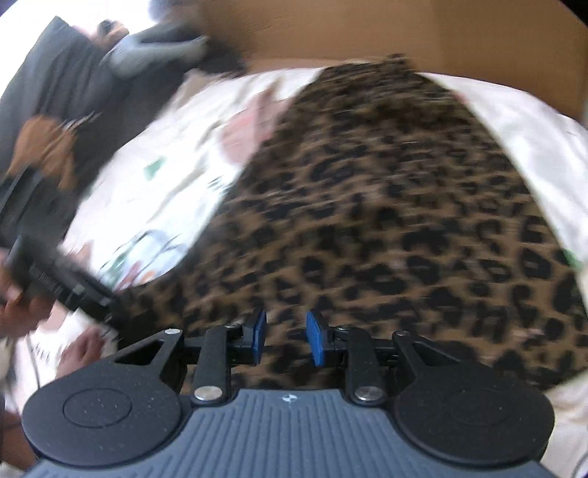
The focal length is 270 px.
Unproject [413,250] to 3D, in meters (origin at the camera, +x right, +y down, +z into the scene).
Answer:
(0.086, 0.003, 0.177)

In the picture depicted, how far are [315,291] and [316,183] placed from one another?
9.8 cm

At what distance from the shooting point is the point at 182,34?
0.574 meters

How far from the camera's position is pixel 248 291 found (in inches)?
8.30

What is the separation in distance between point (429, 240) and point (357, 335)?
0.124 meters

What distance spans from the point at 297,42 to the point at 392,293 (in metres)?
0.585

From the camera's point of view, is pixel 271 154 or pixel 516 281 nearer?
pixel 516 281

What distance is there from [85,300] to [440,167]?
313 mm

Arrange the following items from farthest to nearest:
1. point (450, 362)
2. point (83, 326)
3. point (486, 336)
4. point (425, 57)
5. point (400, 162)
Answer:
point (425, 57) > point (83, 326) > point (400, 162) > point (486, 336) > point (450, 362)

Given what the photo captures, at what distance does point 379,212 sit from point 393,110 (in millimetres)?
130

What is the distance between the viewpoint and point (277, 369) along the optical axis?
0.170 meters

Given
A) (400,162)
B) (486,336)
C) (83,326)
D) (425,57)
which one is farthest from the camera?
(425,57)

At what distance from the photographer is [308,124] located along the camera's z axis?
0.939 ft

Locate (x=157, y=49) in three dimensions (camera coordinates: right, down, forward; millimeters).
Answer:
(-327, -479, 471)

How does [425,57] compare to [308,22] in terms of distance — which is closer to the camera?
[425,57]

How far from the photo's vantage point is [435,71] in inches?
13.25

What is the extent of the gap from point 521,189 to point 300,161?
0.215m

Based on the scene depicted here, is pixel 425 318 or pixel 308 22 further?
pixel 308 22

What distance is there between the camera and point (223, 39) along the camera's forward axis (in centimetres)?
58.9

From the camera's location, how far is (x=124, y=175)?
1.394ft

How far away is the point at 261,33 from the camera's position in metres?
0.521

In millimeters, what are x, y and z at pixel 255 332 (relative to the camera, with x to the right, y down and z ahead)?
(-12, 31, 92)

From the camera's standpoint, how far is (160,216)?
12.98 inches
